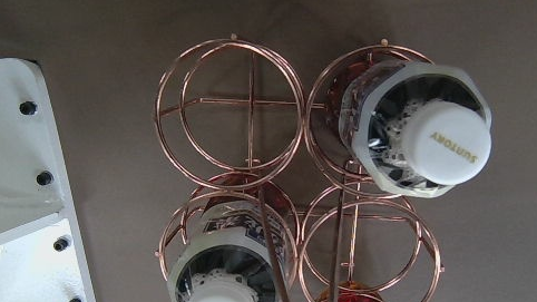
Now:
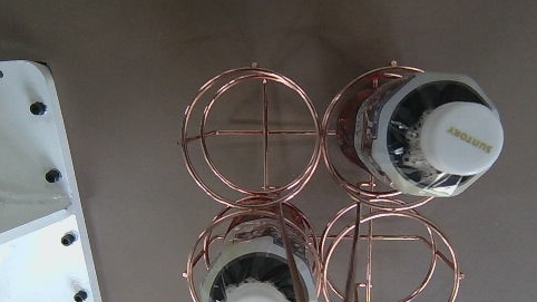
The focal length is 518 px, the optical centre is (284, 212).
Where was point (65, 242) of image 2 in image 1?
[57, 247]
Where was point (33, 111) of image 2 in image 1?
[23, 111]
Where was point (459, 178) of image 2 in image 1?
moved
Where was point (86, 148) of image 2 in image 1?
[79, 149]
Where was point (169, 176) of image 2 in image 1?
[165, 178]
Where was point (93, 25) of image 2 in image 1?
[84, 20]
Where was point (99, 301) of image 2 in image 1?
out of view
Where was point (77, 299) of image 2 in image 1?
out of view
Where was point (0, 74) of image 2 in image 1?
out of view
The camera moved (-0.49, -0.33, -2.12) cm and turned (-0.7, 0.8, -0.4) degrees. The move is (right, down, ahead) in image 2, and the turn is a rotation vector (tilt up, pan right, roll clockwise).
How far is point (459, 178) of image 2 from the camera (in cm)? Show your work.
Match in image 1: it moved, so can't triangulate
Estimated depth ≈ 24.6 cm
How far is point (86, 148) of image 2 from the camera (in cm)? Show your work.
Match in image 1: (79, 149)
Lens distortion: small
Corrected for the turn = (79, 149) rotated by (0.7, -0.8, 0.4) degrees = (71, 141)
Disparity in x = 71 - 86 = -15 px
Pixels from centre = 71 - 284 = -213 px
Depth = (focal length * move right - pixels from centre * move ahead) / disparity = (518 * (-0.49) - (-213) * (-2.12)) / (-15) = (-253.82 - 451.56) / (-15) = -705.38 / (-15) = 47.0 cm
